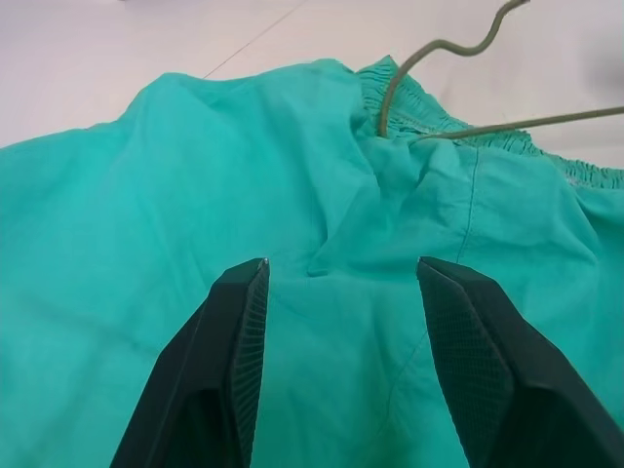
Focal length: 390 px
Operator: Check whether the distance from the camera to the surface at (444, 184) is below 30 cm. (Y/N)
Robot: Y
Operator: What distance is there between the surface at (445, 238) and the gathered waistband at (409, 98)? [centimeters]
Robot: Around 9.4 cm.
Operator: How far off is the gathered waistband at (409, 98) from whoever took this picture? [centimeters]
Robot: Approximately 20.8 cm.
